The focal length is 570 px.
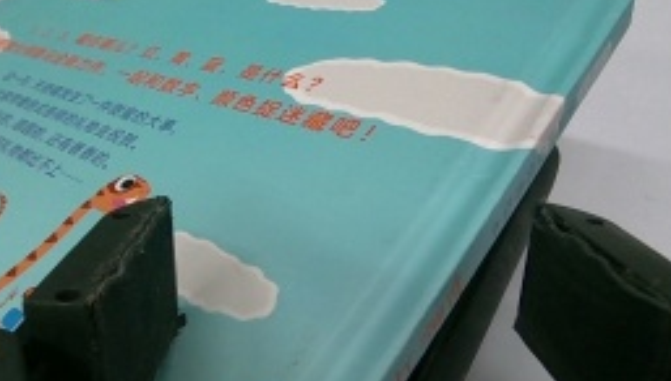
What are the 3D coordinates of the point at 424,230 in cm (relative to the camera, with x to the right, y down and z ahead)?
(1.6, 0.7, 10.3)

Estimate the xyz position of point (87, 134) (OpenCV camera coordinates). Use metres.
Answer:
(-0.077, -0.017, 0.171)

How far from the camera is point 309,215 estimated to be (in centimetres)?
11.5

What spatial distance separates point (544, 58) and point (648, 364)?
0.090 meters

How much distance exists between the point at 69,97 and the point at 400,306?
0.148 meters

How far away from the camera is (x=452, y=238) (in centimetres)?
10.0

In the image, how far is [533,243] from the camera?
0.313 feet

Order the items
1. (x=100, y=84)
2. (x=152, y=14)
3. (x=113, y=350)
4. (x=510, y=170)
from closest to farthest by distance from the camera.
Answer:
1. (x=113, y=350)
2. (x=510, y=170)
3. (x=100, y=84)
4. (x=152, y=14)

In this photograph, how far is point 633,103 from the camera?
230mm

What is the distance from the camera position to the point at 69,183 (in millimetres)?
156

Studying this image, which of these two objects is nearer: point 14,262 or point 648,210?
point 14,262

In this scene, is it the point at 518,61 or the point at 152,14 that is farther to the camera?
the point at 152,14

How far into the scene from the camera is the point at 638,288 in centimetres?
7.5

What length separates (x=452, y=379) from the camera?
0.134 meters

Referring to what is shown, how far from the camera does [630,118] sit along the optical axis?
8.86 inches

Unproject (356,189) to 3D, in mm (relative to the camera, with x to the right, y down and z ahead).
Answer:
(4, 0, 118)

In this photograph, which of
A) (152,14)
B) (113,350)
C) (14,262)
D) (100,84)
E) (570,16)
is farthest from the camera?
(152,14)

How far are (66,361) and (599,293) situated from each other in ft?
0.234

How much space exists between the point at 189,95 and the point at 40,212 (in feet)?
0.183

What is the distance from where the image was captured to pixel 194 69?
184 mm

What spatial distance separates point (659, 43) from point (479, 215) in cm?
20.0

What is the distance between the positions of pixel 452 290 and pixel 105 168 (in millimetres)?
107
